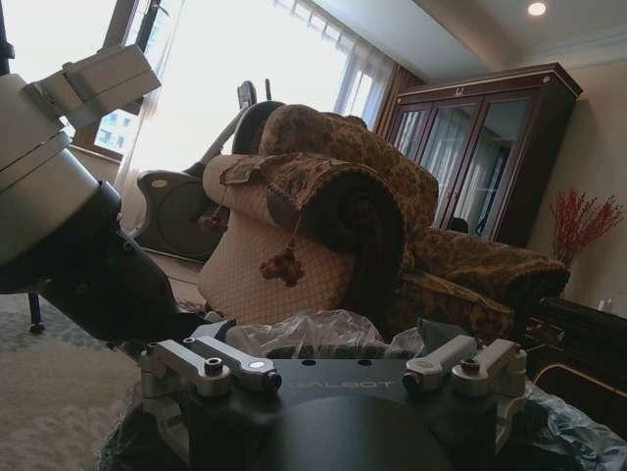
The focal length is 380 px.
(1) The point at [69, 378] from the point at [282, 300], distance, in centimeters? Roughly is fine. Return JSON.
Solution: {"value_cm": 55}
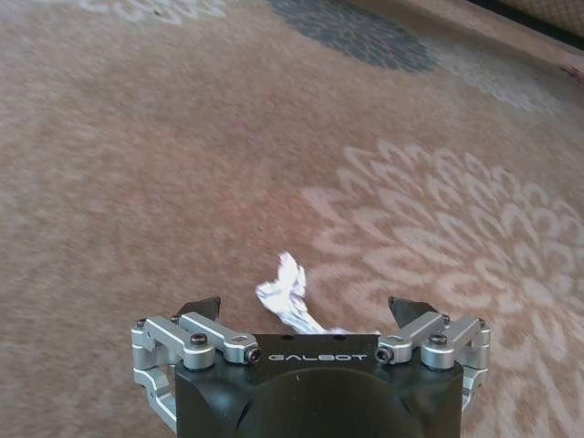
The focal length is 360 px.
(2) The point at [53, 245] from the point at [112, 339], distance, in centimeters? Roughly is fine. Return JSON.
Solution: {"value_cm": 7}
